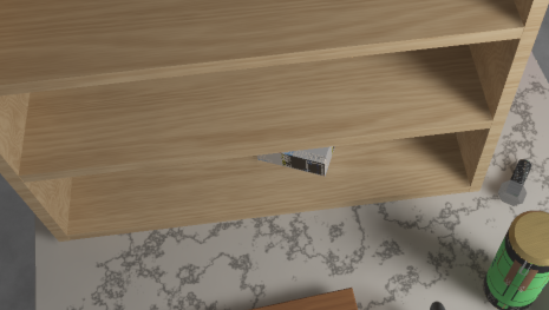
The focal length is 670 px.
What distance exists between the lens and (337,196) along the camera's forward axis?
2.442ft

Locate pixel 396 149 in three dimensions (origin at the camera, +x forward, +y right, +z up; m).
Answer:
(0.770, 0.141, 0.007)

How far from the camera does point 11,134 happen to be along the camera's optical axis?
63.2 cm

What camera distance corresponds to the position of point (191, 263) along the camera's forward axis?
732 mm

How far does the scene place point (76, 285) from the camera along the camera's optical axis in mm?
730

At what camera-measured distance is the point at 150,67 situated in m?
0.524

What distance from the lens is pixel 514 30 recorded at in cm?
51.7

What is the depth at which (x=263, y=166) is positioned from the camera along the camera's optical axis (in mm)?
772

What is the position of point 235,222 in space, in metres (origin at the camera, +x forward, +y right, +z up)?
(0.753, -0.043, -0.075)

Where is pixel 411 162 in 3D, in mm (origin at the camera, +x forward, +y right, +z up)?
(759, 157, -8)

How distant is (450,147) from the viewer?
764 mm

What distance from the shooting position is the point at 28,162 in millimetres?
645
